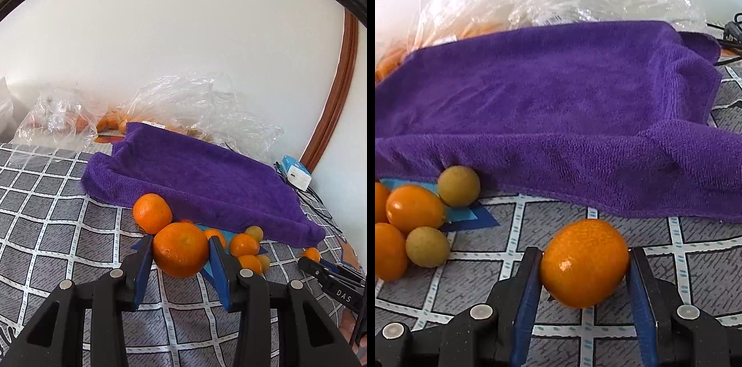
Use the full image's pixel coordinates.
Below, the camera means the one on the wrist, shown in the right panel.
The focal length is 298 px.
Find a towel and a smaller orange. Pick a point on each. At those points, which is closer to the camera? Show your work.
Towel: pixel (555, 113), depth ≈ 22.6 cm
Smaller orange: pixel (584, 262), depth ≈ 9.9 cm
Compare the depths: 9.9 < 22.6
Answer: smaller orange
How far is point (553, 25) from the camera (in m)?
0.300
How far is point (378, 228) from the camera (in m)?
0.139
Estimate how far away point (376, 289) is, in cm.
13.8
